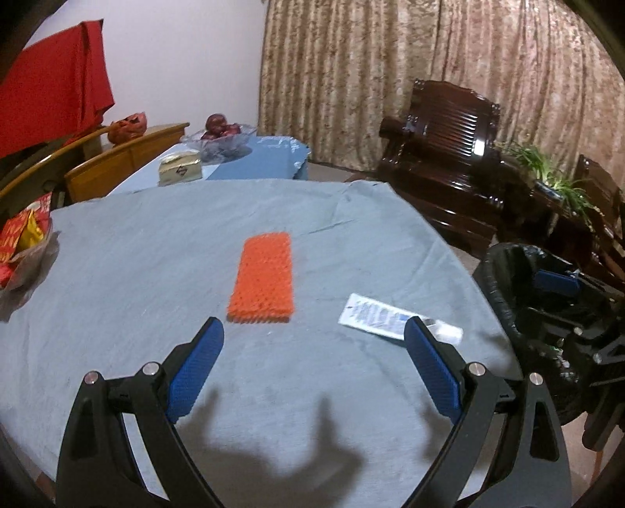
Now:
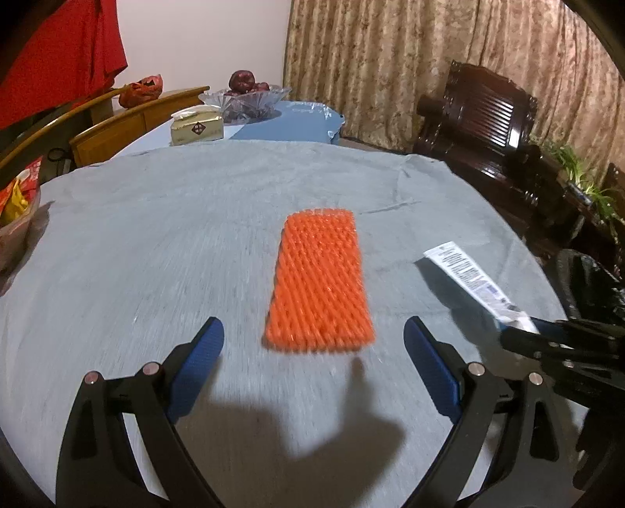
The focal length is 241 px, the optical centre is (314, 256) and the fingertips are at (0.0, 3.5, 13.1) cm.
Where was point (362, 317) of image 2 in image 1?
[287, 300]
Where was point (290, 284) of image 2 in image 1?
[243, 283]
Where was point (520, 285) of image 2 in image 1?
[436, 276]
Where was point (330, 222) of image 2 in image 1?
[273, 242]
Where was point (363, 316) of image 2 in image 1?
[288, 299]
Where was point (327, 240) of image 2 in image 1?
[269, 254]
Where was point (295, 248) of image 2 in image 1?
[248, 261]
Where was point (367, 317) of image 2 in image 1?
[290, 300]
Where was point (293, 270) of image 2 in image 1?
[246, 275]
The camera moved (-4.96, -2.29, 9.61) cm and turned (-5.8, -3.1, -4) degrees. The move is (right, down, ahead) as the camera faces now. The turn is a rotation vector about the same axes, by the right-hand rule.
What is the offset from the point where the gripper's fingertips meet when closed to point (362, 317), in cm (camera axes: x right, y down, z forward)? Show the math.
In image 1: (287, 300)
Lens distortion: small
With the camera's turn undone = (287, 300) rotated by (5.8, 3.1, 4) degrees = (298, 274)
Shift in x = 298 - 362 = -64 px
Pixels from centre = 298 - 314 = -16 px
Depth = (focal length * move right - pixels from centre * move ahead) / shift = (241 * (-4.96) - (-16) * 9.61) / (-64) = (-1195.36 - (-153.76)) / (-64) = -1041.6 / (-64) = 16.3 cm
Right of the camera ≈ 3.4 cm
Down from the camera ≈ 4.3 cm
Offset = (right, down, depth) - fingertips = (3.4, 4.3, 16.3) - (0.0, 3.5, 13.1) = (3.4, 0.8, 3.2) cm
Would the fingertips close on that exact spot? no
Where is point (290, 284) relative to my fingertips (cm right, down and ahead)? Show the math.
In image 1: (243, 283)
Lens distortion: too large to triangulate
Depth ≈ 17.4 cm
Right of the camera = (x - centre x) * depth / focal length = (290 - 314) * 17.4 / 241 = -1.7 cm
Down from the camera = (y - centre y) * depth / focal length = (284 - 256) * 17.4 / 241 = 2.0 cm
Offset = (right, down, depth) - fingertips = (-1.7, 2.0, 17.4) - (0.0, 3.5, 13.1) = (-1.7, -1.5, 4.3) cm
Would the fingertips close on that exact spot? no
